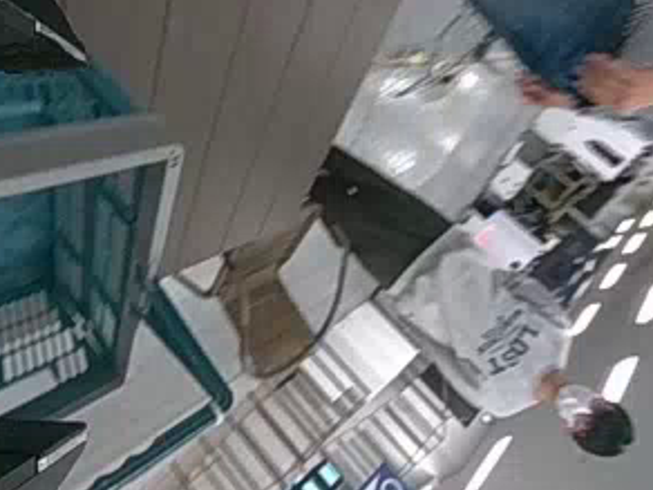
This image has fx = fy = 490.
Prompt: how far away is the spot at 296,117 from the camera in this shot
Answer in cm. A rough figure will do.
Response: 64 centimetres

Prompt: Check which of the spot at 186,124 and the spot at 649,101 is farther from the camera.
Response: the spot at 649,101

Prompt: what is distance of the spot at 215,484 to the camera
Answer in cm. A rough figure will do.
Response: 412 centimetres

